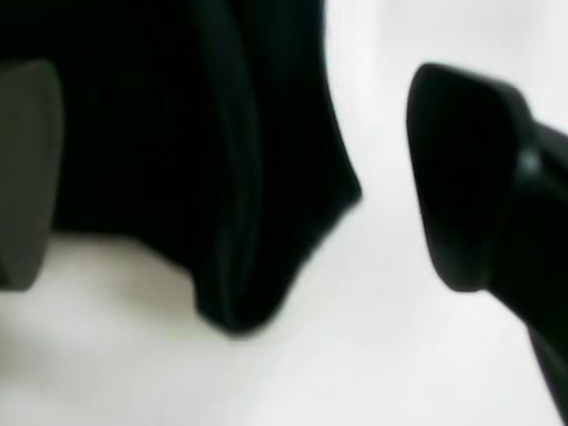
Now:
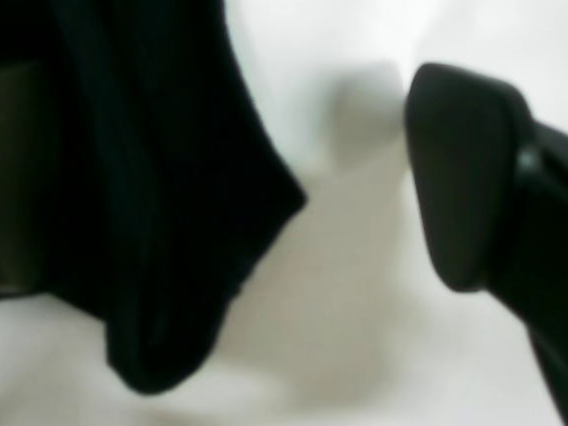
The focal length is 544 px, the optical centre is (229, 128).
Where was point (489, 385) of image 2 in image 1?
[436, 347]
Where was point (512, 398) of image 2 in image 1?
[452, 358]
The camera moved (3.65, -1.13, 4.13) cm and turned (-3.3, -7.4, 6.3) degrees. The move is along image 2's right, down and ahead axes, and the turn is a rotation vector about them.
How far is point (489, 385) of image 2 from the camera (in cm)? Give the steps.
Match in image 1: (436, 347)
Lens distortion: small
Corrected for the turn = (436, 347) rotated by (3.3, 7.4, -6.3) degrees = (538, 295)
Disparity in y = 295 - 385 = -90 px
Pixels from centre = 295 - 128 = 167 px
Depth = (focal length * move down - pixels from centre * move ahead) / disparity = (544 * (-1.13) - 167 * 4.13) / (-90) = (-614.72 - 689.71) / (-90) = -1304.43 / (-90) = 14.5 cm
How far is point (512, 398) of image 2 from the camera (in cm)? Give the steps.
Match in image 1: (452, 358)
Lens distortion: small
Corrected for the turn = (452, 358) rotated by (3.3, 7.4, -6.3) degrees = (557, 305)
Disparity in y = 305 - 398 = -93 px
Pixels from centre = 305 - 128 = 177 px
Depth = (focal length * move down - pixels from centre * move ahead) / disparity = (544 * (-1.13) - 177 * 4.13) / (-93) = (-614.72 - 731.01) / (-93) = -1345.73 / (-93) = 14.5 cm
